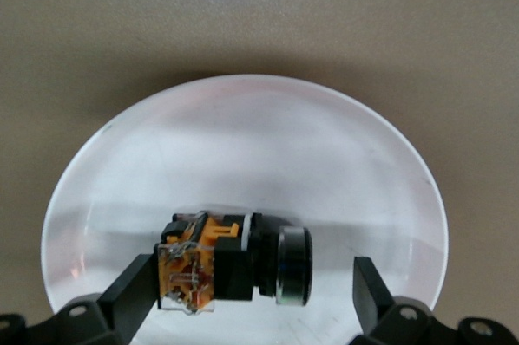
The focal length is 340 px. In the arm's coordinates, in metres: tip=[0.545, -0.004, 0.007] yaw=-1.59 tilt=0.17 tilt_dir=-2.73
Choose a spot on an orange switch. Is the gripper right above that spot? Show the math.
Orange switch: at (230, 259)
Spot straight below the gripper: (257, 264)
Gap right in the picture: about -0.011 m
Gap up in the picture: about 0.016 m
Picture right, in the arm's axes = (cos(yaw), sin(yaw)) = (cos(-1.59), sin(-1.59)) = (-0.019, -1.000)
Picture up, in the arm's axes = (-sin(yaw), cos(yaw)) = (1.000, -0.019)
Move = gap right * picture right + gap up * picture up = -0.011 * (-0.019, -1.000) + 0.016 * (1.000, -0.019) = (0.016, 0.011) m
Target = tip + move = (0.545, -0.004) + (0.016, 0.011) = (0.561, 0.007) m
Distance to move = sqrt(0.016^2 + 0.011^2) = 0.019 m
Lined up (within 0.02 m)? 0.019 < 0.02, so yes
